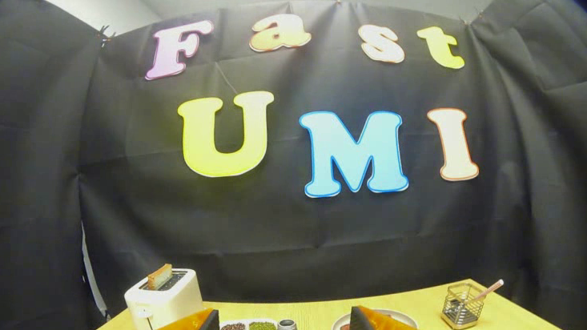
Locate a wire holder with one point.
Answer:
(462, 305)

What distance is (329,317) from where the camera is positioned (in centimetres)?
54.0

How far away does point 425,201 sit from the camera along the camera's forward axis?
0.776 metres

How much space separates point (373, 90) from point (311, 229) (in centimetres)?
57.5

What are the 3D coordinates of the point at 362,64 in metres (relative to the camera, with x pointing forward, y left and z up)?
(0.873, -0.246, 0.429)

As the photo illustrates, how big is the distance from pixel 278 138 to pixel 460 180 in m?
0.647

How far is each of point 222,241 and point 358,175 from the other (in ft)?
1.564

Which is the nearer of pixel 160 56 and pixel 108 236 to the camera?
pixel 108 236

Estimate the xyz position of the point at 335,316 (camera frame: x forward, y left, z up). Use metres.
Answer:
(0.542, -0.110, -0.426)

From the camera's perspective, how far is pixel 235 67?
86.6 centimetres

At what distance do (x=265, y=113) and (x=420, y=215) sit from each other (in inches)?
24.50

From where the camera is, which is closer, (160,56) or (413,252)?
(413,252)

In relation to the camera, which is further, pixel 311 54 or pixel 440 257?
pixel 311 54

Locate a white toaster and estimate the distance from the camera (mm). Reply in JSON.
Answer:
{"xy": [162, 300], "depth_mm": 389}

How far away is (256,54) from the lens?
0.878m

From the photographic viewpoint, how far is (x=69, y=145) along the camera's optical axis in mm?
748

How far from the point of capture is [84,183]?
771 mm

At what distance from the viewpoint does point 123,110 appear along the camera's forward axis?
2.722 ft

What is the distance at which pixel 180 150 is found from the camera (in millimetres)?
795
